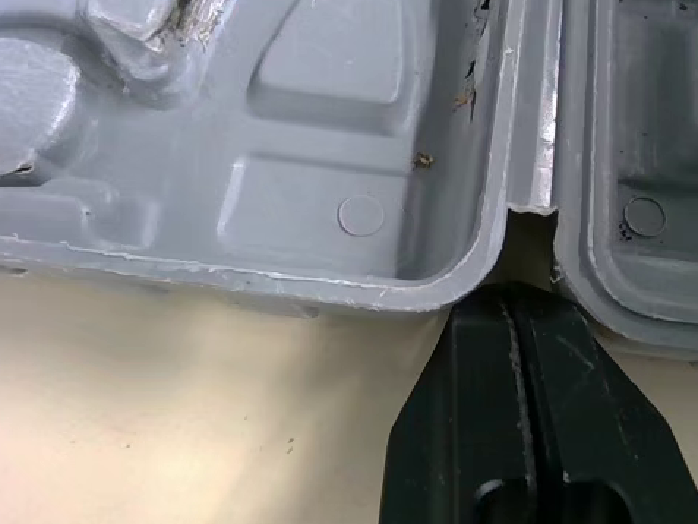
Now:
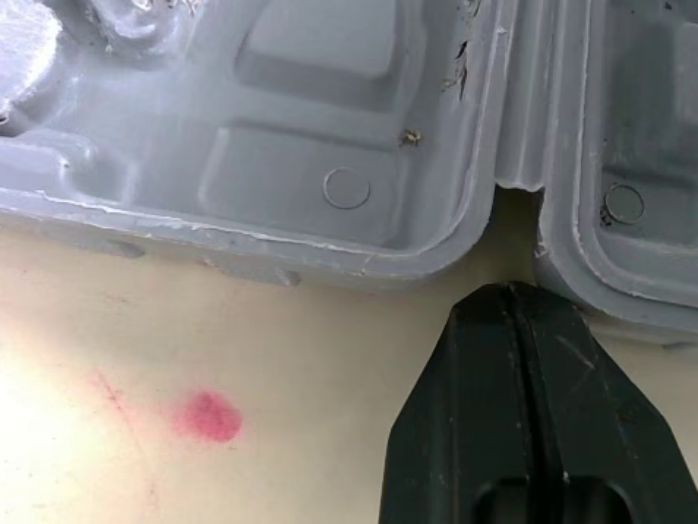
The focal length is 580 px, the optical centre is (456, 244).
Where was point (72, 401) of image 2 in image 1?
hidden
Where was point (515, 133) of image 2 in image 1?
moved
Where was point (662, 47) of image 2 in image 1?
moved
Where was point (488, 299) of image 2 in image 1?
on the gripper
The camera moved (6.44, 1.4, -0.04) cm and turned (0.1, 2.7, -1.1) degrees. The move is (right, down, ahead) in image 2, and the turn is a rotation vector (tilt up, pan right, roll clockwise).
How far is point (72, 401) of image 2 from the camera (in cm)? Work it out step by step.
Same point in image 1: hidden, so can't triangulate
Estimated depth ≈ 8.6 cm
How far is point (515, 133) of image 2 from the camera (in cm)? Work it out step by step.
Same point in image 1: it moved, so can't triangulate
Estimated depth ≈ 8.7 cm
